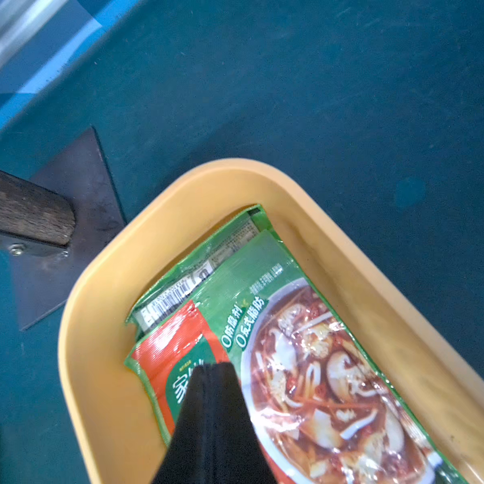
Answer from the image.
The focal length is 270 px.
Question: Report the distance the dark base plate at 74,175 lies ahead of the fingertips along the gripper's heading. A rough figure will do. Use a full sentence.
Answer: The along-axis distance from the fingertips to the dark base plate works out to 207 millimetres.

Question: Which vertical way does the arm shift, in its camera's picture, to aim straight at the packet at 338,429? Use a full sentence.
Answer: The gripper, to aim squarely at the packet at 338,429, must move in the image down.

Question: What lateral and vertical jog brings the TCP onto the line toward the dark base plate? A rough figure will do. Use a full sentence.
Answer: You point straight at the dark base plate after moving 133 millimetres to the left and 9 millimetres up.

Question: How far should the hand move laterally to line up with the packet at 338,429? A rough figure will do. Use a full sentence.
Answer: For the fingers to line up with the packet at 338,429, the hand should shift 62 millimetres to the right.

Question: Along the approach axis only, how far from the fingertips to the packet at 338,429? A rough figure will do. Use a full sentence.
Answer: In the pointing direction, the distance still to close between the jaws and the packet at 338,429 is 11 millimetres.

